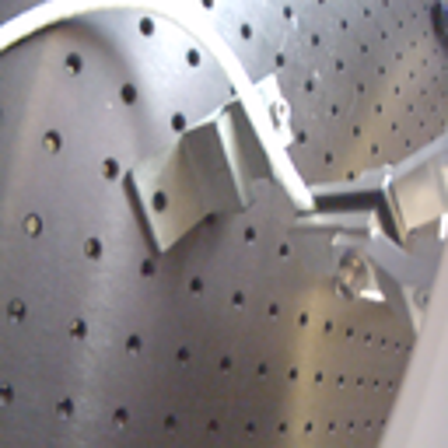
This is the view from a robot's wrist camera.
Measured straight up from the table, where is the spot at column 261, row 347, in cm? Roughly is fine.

0

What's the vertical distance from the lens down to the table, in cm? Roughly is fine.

14

